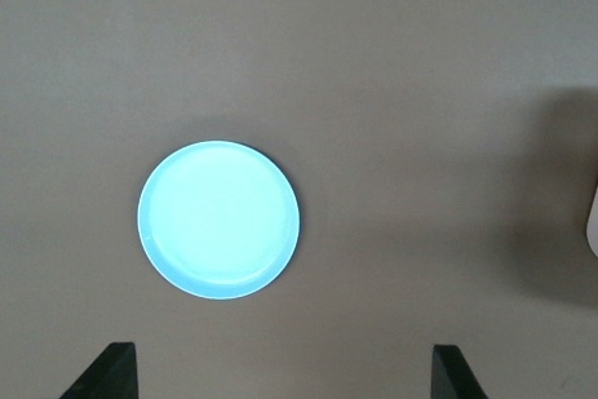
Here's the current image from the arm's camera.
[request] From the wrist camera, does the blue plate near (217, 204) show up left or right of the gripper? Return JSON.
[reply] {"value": "left"}
